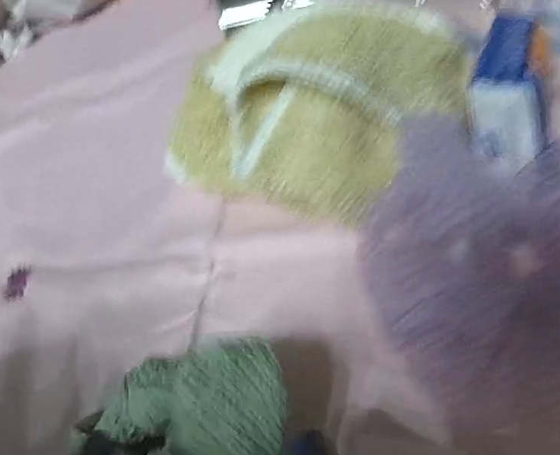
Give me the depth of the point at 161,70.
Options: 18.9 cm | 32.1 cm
32.1 cm

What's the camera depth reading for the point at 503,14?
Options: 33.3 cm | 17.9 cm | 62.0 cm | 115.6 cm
17.9 cm

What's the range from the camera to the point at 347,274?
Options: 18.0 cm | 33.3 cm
18.0 cm

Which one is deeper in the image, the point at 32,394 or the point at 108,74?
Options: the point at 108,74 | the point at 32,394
the point at 108,74

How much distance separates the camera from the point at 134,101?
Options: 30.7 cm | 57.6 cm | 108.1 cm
30.7 cm

